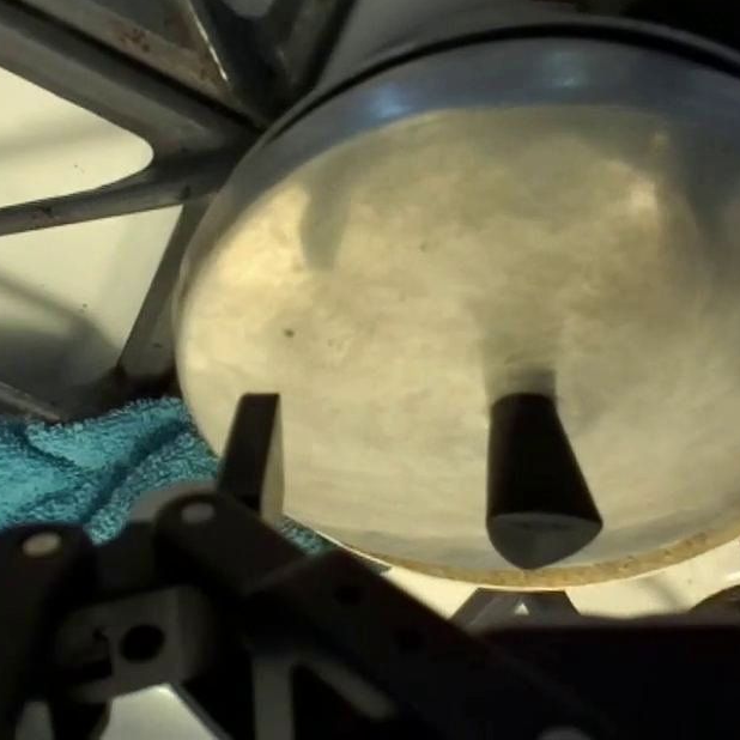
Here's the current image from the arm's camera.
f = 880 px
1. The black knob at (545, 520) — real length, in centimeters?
3.3
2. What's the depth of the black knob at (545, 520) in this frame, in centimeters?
15.8
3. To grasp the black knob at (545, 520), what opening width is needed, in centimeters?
1.9
